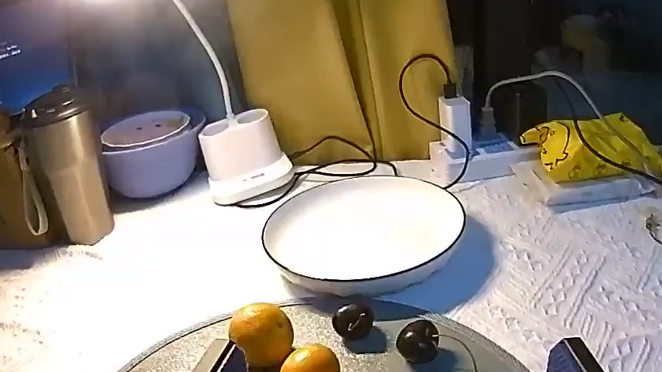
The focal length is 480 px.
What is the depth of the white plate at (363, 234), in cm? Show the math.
Physical size: about 17.3 cm
Edges: (262, 236), (460, 236)
Size in pixels = 460 - 262 = 198 px
Distance from the camera = focal length * physical size / size in pixels = 480 * 17.3 / 198 = 41.9 cm
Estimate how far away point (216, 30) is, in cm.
53.0
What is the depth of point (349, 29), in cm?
51.8
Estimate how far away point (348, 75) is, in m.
0.538
